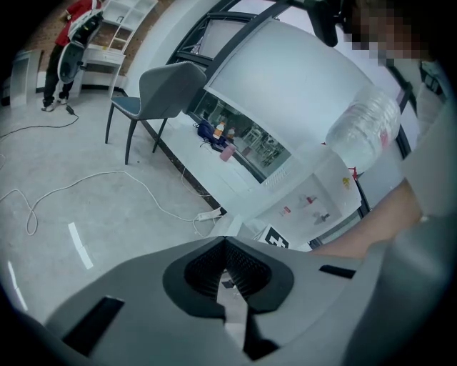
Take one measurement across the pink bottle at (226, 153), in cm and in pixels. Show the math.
Physical size ≈ 14.7 cm
Opposite edges: (221, 159), (234, 145)
Size in the image = √((234 − 221)² + (159 − 145)²) = 19 px
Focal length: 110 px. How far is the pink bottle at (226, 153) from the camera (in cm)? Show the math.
Depth = focal length × physical size / size in the image = 110 × 14.7 / 19 = 85.1 cm
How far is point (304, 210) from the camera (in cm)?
37.6
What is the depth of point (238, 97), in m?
0.94
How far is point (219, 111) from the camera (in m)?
1.14
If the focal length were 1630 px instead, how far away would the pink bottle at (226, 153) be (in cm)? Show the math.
Depth = focal length × physical size / size in the image = 1630 × 14.7 / 19 = 1261.1 cm
